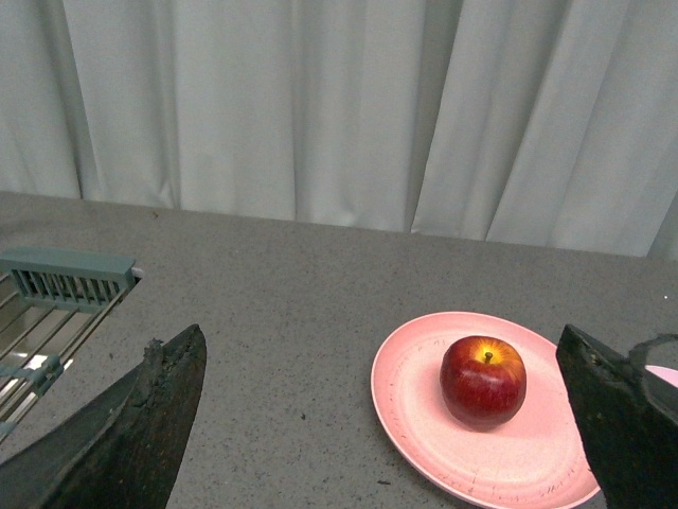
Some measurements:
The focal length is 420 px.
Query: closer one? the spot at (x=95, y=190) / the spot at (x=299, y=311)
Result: the spot at (x=299, y=311)
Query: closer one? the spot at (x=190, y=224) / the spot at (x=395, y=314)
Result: the spot at (x=395, y=314)
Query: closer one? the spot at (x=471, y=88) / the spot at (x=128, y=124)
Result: the spot at (x=471, y=88)
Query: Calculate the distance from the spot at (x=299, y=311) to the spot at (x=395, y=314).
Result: 124 mm
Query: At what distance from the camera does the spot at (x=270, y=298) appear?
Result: 564 mm
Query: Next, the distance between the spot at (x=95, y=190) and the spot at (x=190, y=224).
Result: 222 mm
